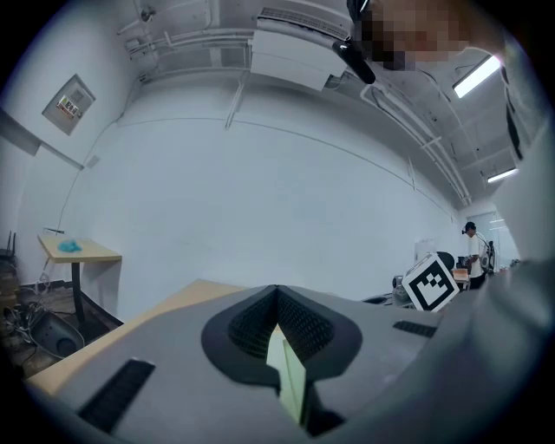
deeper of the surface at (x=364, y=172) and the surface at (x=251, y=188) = surface at (x=364, y=172)
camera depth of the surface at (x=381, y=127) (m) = 1.562
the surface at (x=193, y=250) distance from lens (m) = 0.825
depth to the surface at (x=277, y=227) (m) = 0.965
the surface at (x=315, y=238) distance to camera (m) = 1.010
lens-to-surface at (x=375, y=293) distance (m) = 1.044
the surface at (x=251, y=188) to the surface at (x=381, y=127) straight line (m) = 2.428
